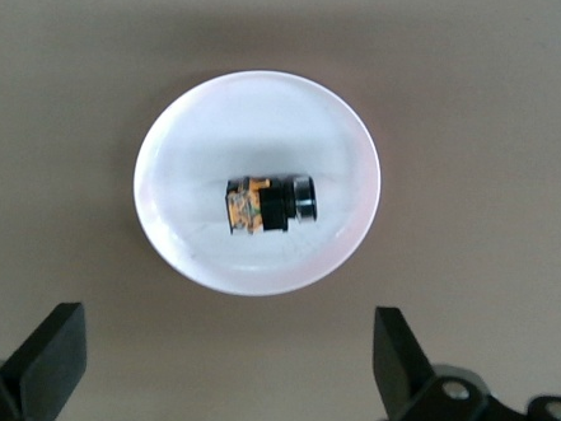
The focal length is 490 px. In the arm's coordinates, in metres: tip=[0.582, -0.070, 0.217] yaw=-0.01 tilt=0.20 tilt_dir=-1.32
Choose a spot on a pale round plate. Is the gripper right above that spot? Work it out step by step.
Pale round plate: at (244, 124)
Going straight down, the gripper lands at: (233, 129)
Gap right in the picture ≈ 0.009 m
Gap up in the picture ≈ 0.004 m
Picture right, in the arm's axes = (cos(yaw), sin(yaw)) = (cos(-0.01), sin(-0.01)) = (1.000, -0.010)
Picture up, in the arm's axes = (-sin(yaw), cos(yaw)) = (0.010, 1.000)
Move = gap right × picture right + gap up × picture up = 0.009 × (1.000, -0.010) + 0.004 × (0.010, 1.000) = (0.009, 0.004) m
Goal = tip + move = (0.582, -0.070) + (0.009, 0.004) = (0.591, -0.066) m
Distance to move = √(0.009² + 0.004²) = 0.010 m
Lined up (within 0.02 m)? 0.010 < 0.02, so yes
